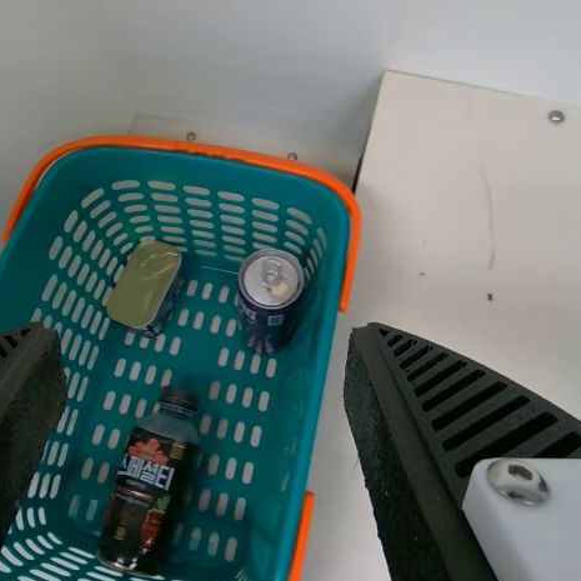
<question>Is the bottle seen at <150, 484> small enough across to fit a 10 centimeters opening?</question>
<answer>yes</answer>
<question>Estimate the distance between the camera and the bottle seen at <150, 484>. (in centimeters)</question>
<answer>42.8 centimeters</answer>
